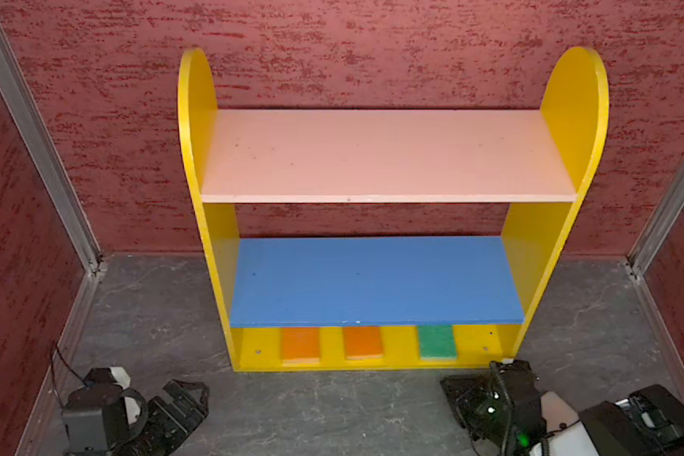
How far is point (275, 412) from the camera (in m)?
0.999
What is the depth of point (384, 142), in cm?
81.7
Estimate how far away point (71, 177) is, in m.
1.125
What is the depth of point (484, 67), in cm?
93.9
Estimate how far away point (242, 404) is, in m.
1.017
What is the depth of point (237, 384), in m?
1.044
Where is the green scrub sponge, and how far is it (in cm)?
(436, 342), 107.6 cm
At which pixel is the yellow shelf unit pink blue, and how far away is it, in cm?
(292, 304), 93.6 cm
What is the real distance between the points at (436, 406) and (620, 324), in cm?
43.3
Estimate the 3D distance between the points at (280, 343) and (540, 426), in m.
0.489
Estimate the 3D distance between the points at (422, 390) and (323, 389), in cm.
17.9
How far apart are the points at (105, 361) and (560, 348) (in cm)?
85.9
